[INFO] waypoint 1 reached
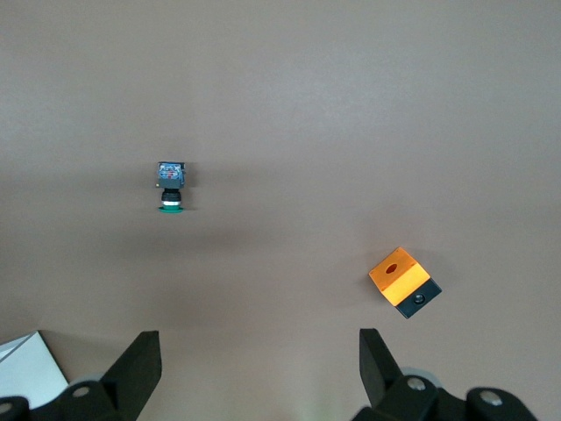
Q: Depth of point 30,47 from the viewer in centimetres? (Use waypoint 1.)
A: 48.7
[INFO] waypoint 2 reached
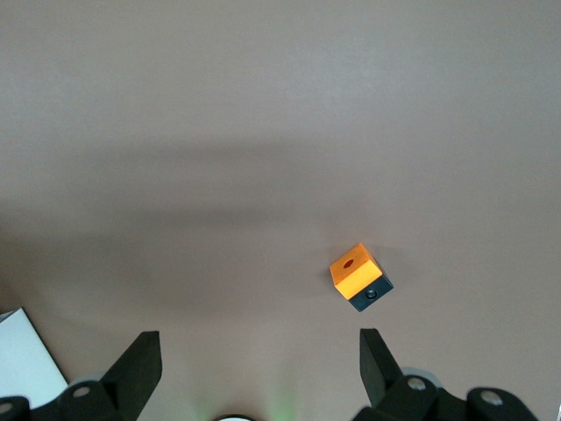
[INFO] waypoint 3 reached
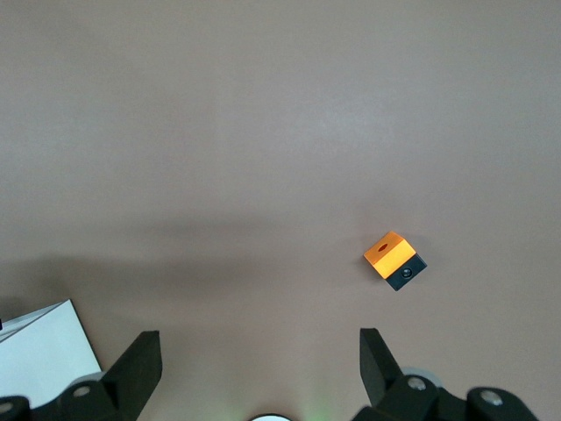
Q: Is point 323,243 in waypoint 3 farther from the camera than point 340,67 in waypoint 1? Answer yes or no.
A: Yes.
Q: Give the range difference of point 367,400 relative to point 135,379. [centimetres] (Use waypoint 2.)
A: 57.5
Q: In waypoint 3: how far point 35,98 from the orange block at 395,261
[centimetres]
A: 71.1
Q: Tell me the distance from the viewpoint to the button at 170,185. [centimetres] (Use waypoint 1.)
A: 51.4
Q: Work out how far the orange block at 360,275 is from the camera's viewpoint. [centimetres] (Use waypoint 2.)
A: 53.5
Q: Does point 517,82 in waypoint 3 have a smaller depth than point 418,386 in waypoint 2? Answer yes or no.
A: No.
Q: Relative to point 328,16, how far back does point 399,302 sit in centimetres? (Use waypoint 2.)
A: 13.6
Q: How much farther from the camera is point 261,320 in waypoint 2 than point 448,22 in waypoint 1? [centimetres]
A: 15.0
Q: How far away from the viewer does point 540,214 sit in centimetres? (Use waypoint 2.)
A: 57.8
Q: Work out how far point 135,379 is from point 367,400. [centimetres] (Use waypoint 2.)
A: 70.2
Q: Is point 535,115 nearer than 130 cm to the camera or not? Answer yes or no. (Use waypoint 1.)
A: Yes.
